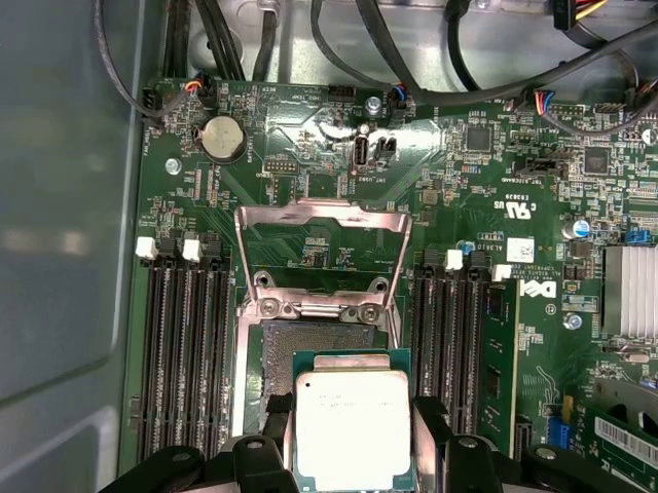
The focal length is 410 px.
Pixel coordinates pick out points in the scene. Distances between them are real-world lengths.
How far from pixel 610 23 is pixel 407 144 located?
0.128 m

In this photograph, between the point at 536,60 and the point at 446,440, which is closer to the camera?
the point at 446,440

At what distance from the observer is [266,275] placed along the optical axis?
19.2 cm

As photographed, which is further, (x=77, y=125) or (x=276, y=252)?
(x=276, y=252)

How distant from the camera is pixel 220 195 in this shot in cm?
19.5

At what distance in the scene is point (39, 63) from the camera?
0.426ft

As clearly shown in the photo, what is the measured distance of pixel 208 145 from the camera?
0.191 m

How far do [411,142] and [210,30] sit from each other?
11.9cm

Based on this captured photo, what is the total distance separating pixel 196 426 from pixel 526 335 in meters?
0.162

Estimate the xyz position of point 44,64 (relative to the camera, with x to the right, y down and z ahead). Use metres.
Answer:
(-0.094, -0.062, 0.132)

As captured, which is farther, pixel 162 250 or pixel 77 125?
pixel 162 250

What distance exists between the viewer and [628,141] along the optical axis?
0.197 m

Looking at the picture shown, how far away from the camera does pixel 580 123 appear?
0.198 m

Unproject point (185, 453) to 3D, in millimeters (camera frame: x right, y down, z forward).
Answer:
(-36, 50, 100)

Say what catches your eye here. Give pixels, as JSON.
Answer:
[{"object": "cpu cover", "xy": [323, 212]}]

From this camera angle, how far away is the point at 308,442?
0.448ft

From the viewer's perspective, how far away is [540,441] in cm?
19.1

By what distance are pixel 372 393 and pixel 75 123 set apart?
0.480ft
